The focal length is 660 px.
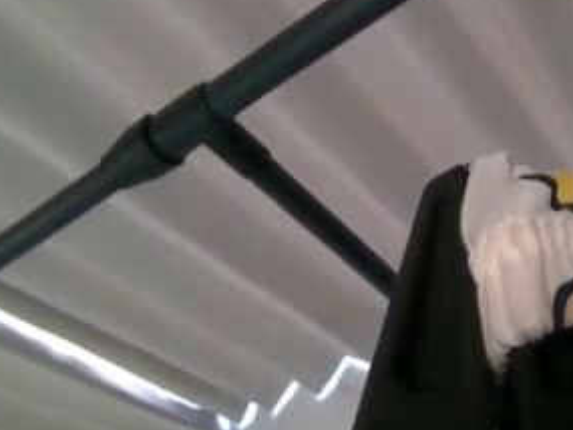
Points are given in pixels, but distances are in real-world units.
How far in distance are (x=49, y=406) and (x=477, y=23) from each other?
136.3cm

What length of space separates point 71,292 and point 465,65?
90.0cm

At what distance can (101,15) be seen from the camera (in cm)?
99.1

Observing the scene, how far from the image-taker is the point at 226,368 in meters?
1.634

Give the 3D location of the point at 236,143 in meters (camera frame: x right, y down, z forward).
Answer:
(-0.027, -0.041, 0.390)

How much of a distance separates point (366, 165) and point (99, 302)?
0.636m

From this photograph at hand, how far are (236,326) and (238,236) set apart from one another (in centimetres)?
28.5

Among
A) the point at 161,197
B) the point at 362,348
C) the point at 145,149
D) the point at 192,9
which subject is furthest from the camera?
the point at 362,348

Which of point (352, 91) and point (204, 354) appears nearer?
point (352, 91)

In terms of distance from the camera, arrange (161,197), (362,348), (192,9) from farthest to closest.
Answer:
(362,348) → (161,197) → (192,9)

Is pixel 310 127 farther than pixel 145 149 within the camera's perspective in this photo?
Yes

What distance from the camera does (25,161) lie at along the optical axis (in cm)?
118.8

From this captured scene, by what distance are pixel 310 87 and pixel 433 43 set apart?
21.1 cm

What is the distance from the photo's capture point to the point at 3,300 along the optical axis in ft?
4.705

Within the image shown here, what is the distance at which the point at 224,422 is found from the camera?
182.7 centimetres

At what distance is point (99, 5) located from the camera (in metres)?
0.982

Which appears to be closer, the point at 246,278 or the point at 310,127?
the point at 310,127

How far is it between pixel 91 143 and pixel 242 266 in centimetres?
38.8

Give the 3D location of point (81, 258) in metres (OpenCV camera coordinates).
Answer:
(-0.378, 0.082, 1.349)

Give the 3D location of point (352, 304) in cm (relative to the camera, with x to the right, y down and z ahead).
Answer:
(15.5, 20.3, 148.1)

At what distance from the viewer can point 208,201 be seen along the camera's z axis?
1.260m

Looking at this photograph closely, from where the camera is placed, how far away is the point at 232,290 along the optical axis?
1430 mm

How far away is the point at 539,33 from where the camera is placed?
3.265 feet
